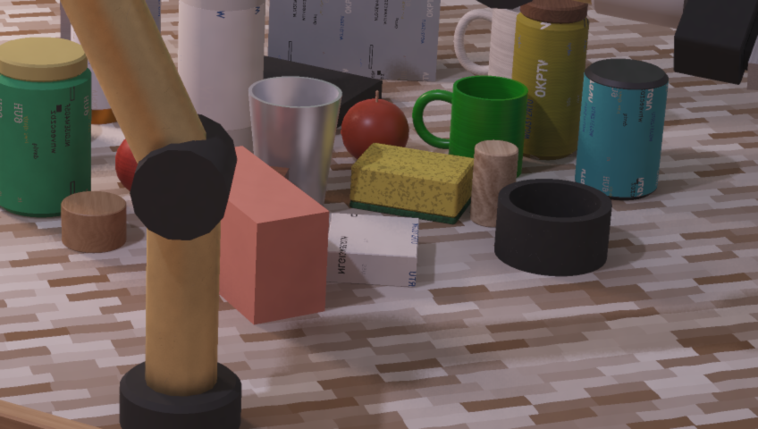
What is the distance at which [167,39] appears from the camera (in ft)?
7.547

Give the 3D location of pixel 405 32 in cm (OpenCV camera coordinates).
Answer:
(2.6, -18.1, 219.8)

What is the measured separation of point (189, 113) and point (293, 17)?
0.777 m

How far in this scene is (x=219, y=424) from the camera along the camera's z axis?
4.881 ft

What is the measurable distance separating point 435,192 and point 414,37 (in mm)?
366

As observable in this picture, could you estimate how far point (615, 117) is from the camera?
6.286 ft

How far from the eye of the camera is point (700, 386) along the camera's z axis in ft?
5.308

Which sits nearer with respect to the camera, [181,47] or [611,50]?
[181,47]

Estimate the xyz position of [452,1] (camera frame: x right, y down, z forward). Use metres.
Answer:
(0.083, -0.240, 2.479)

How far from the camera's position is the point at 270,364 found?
1.616m

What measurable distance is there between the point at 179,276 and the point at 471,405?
0.250 metres

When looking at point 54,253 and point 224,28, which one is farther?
point 224,28

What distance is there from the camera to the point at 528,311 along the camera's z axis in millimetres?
1724

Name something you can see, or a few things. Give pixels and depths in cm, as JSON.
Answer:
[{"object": "sponge", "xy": [412, 183], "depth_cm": 187.4}, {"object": "box", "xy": [373, 250], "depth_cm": 175.0}]

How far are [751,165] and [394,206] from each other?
37.0 centimetres

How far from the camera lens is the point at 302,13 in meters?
2.190

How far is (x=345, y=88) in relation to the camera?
212.1 cm

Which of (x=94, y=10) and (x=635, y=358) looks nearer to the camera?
(x=94, y=10)
